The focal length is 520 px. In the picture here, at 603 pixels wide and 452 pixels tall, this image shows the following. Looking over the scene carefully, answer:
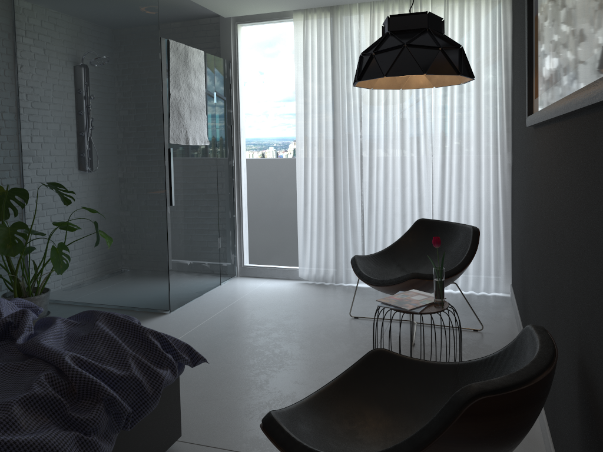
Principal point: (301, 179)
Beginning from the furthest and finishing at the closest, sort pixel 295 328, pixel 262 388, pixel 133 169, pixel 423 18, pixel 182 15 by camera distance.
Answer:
pixel 182 15
pixel 133 169
pixel 295 328
pixel 262 388
pixel 423 18

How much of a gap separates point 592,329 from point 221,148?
3866mm

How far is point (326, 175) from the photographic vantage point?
4701mm

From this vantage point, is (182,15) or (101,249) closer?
(101,249)

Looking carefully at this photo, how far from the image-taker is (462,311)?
3.91 m

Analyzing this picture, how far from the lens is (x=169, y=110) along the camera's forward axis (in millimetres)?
3987

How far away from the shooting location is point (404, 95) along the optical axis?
4.44m

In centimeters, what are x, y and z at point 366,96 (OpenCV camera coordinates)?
(57, -73, 457)

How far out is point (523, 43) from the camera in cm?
319

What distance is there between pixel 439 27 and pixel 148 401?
6.88 feet

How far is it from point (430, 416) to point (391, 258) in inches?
85.6

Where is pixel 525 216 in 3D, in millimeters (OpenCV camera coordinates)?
(1328, 221, 3084)

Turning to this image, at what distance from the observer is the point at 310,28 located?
15.5ft

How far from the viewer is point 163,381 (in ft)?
5.90

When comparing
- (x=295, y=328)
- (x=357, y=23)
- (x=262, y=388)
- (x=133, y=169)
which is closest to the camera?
(x=262, y=388)

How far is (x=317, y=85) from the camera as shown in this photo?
4.64 meters

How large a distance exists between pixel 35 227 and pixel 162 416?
9.50 feet

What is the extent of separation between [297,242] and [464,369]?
3.20 meters

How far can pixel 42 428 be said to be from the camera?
1432 millimetres

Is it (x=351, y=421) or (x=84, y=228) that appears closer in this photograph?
(x=351, y=421)

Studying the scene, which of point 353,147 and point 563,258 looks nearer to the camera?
point 563,258

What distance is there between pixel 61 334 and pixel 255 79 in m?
3.52

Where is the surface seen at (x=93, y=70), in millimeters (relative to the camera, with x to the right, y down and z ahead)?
(-1630, -854, 4085)
